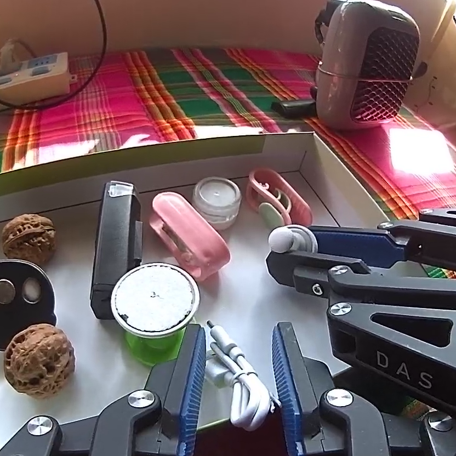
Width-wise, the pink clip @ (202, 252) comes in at 2.3 centimetres.
